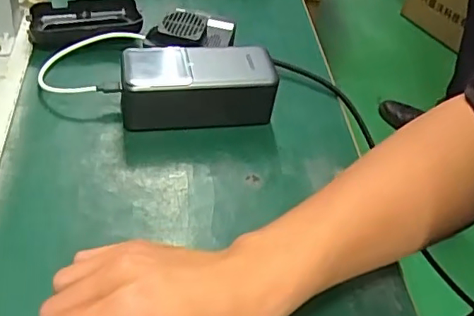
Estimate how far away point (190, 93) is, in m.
0.447
